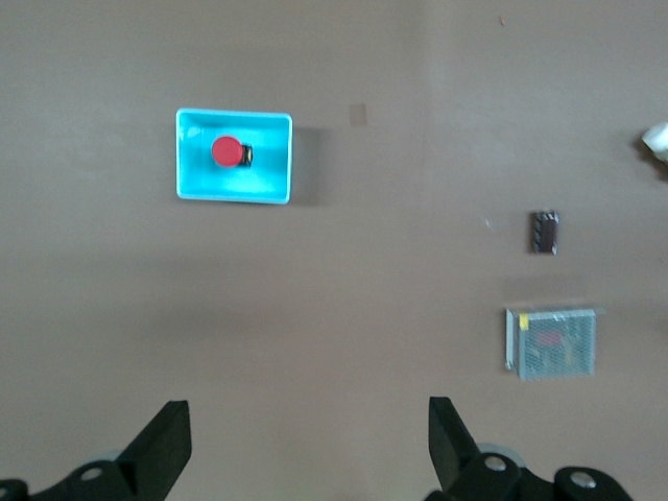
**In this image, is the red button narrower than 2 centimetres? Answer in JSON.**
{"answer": false}

